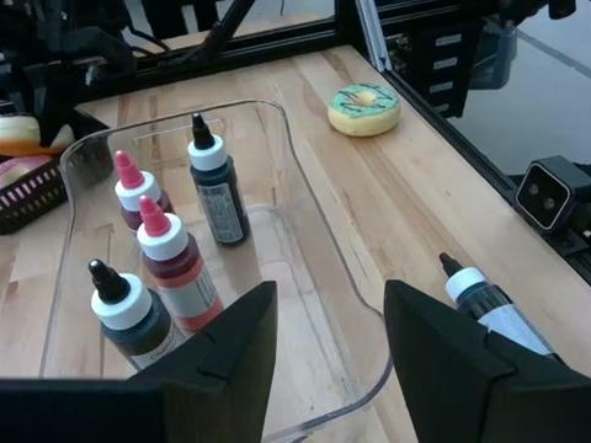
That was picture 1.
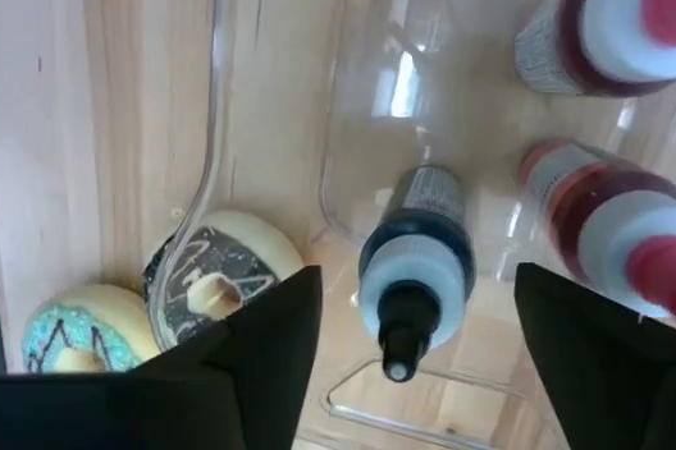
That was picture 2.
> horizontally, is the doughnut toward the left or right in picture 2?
left
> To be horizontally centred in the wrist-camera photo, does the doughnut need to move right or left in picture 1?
right
